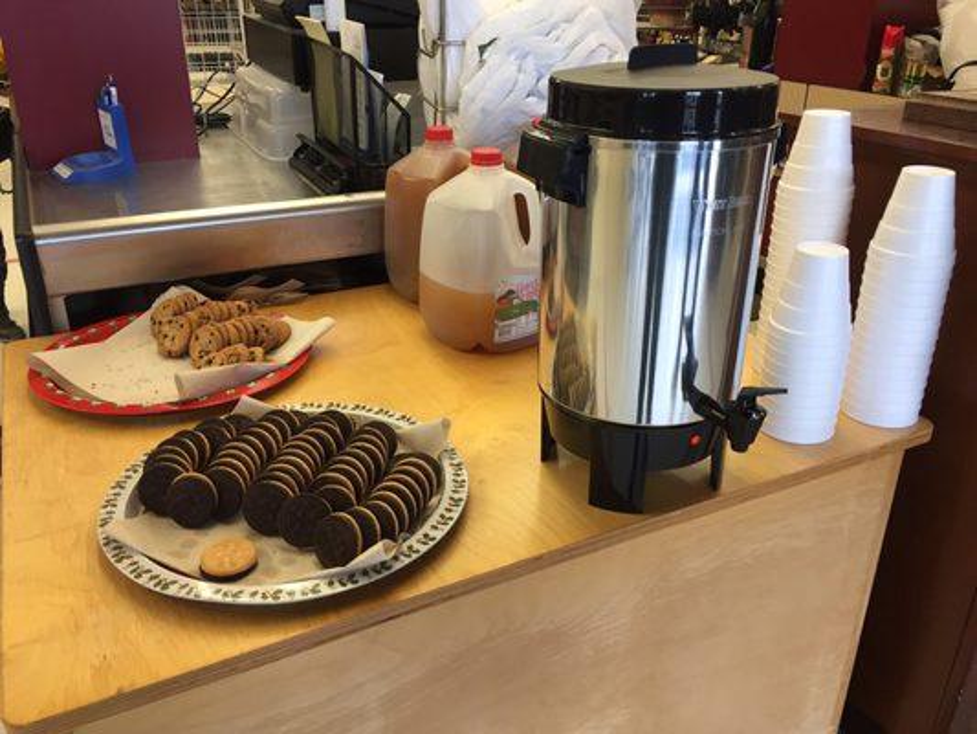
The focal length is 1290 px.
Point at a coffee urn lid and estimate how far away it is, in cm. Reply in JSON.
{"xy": [664, 98], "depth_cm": 112.7}
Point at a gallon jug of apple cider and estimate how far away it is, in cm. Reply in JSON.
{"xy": [481, 259], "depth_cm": 160.6}
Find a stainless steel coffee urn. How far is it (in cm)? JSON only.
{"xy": [651, 263], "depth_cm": 119.2}
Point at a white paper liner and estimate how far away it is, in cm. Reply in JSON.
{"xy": [270, 551], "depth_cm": 125.6}
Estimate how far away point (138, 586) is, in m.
1.206
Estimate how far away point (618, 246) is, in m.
1.193
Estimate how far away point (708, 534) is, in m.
1.436
